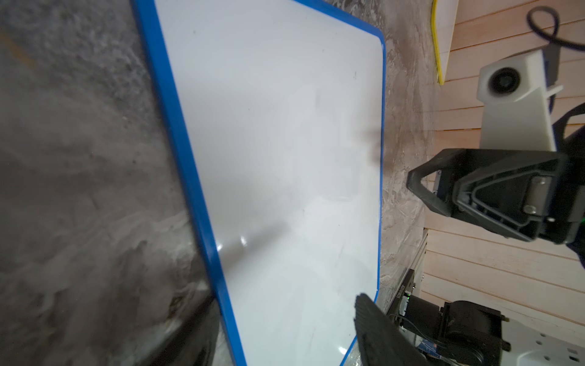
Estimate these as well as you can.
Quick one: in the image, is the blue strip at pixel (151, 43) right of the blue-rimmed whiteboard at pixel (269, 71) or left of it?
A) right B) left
B
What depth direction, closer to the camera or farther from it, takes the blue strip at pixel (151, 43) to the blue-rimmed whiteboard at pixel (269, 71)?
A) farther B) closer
A
